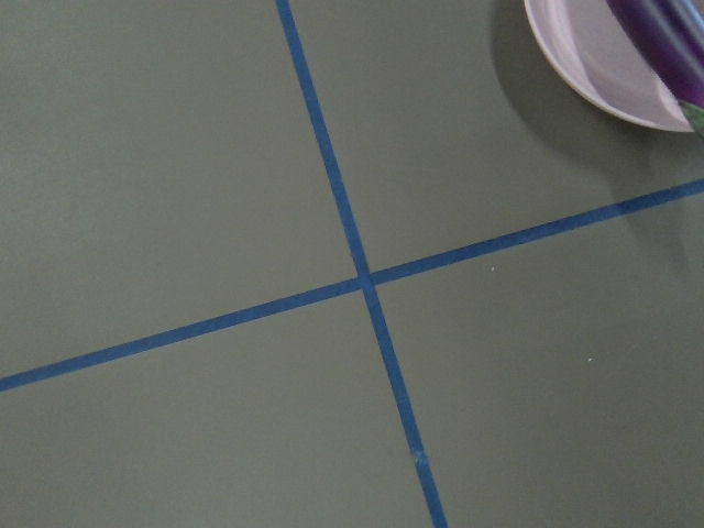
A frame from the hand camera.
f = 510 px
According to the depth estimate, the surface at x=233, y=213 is 38.8 centimetres from the camera.
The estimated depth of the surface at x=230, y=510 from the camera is 37.6 centimetres.
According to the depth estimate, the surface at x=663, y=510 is 36.0 centimetres from the camera.
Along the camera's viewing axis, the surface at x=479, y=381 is 37.2 centimetres out.
